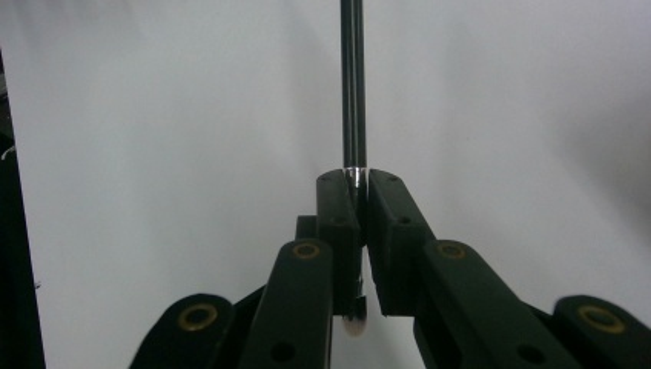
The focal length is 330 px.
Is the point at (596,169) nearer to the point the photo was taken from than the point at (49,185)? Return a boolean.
true
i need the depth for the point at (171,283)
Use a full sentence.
In camera coordinates, the point at (171,283) has a depth of 16.5 cm.
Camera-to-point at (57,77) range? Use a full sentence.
Measured from the camera, the point at (57,77) is 21.1 cm away.
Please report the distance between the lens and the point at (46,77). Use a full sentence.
The distance between the camera and the point at (46,77) comes out to 21.2 cm.
